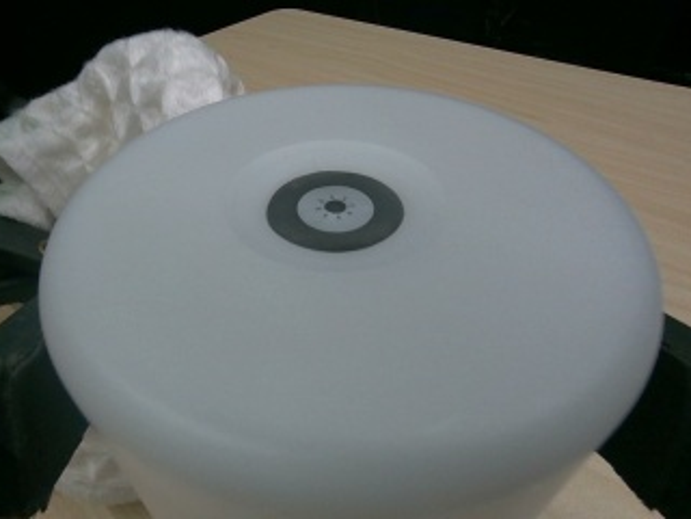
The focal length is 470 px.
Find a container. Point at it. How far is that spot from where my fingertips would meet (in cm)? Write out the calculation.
Where the fingertips would meet: at (321, 286), depth ~ 11.2 cm
Container: at (346, 325), depth ~ 5.0 cm
Forward = object depth - fingertip depth = 5.0 - 11.2 = -6.2 cm
Right of the fingertips ~ -0.2 cm
Down from the fingertips ~ 0.1 cm
Total distance = sqrt(forward**2 + right**2 + down**2) = sqrt((-6.2)**2 + (-0.2)**2 + 0.1**2) = 6.2 cm
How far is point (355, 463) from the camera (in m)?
0.040
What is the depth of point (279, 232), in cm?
6.2
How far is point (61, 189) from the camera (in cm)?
11.6
